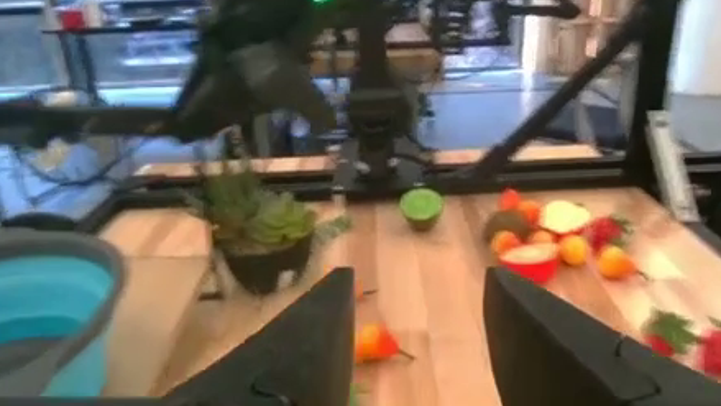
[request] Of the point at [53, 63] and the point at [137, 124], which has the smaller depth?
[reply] The point at [137, 124]
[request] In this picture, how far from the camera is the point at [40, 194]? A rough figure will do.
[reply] 3011 mm
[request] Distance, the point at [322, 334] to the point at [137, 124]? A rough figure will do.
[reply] 314 mm
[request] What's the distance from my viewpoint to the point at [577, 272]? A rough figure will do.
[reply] 538 mm
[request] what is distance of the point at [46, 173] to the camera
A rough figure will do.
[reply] 2971 mm
